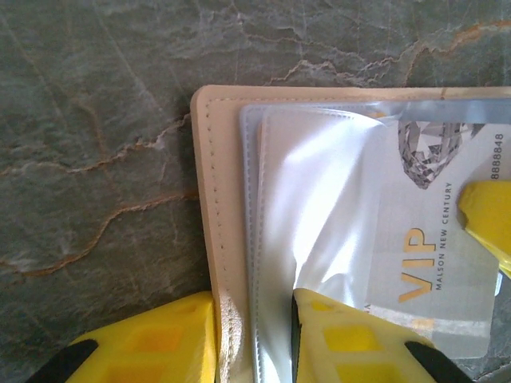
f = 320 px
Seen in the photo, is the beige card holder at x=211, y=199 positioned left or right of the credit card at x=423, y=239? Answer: left
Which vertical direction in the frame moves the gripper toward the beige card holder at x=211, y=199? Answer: up
